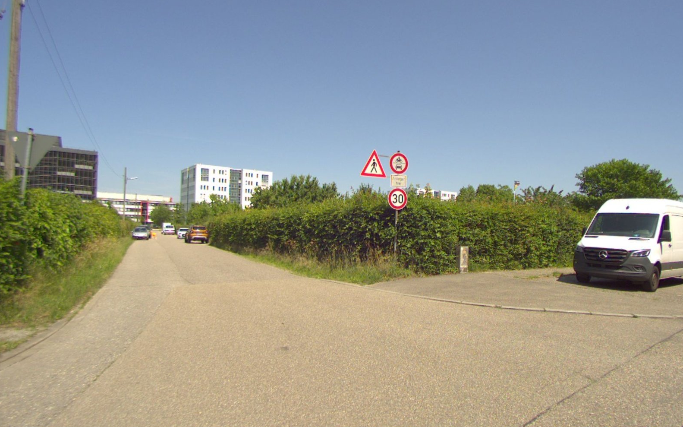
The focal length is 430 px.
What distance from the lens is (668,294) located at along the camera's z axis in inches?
420

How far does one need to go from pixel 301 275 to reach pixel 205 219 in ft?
126

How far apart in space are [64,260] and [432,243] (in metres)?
9.46

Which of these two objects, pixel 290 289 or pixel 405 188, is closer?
pixel 290 289

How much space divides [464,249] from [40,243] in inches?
439

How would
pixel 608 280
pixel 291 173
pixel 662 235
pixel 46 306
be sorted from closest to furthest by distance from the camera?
pixel 46 306 < pixel 662 235 < pixel 608 280 < pixel 291 173

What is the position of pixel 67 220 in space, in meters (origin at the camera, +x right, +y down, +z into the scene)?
(-6.98, 0.18, 10.89)

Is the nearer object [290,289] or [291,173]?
[290,289]

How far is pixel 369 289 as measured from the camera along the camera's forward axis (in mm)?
9657

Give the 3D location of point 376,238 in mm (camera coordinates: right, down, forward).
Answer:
(1038, 693, 12508)

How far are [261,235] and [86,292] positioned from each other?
41.5 ft

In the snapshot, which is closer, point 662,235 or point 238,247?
point 662,235

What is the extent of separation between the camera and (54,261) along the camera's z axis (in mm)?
9528

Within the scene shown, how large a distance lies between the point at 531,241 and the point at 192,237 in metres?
30.6

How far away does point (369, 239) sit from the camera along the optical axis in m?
12.6

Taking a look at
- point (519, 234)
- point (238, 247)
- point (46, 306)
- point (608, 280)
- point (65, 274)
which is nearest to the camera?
point (46, 306)

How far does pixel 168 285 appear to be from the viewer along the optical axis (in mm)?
10518

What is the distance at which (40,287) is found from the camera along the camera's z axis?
7.65 m

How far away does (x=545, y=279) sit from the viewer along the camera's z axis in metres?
12.0

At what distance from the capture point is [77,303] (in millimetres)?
7585

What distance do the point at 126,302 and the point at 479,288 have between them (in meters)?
7.52

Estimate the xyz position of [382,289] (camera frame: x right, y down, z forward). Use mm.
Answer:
(935, 1666, 9778)

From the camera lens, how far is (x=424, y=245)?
12.6 meters
